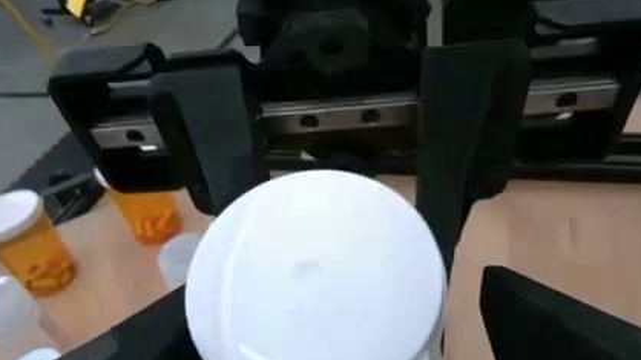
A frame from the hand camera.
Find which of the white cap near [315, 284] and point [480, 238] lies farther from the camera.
Point [480, 238]

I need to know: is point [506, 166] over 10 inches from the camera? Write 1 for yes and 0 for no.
0

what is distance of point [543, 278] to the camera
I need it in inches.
18.8 inches

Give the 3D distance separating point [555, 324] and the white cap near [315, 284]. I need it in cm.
3.9 centimeters

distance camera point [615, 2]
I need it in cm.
14.5 centimeters

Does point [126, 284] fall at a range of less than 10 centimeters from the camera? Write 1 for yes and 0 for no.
0

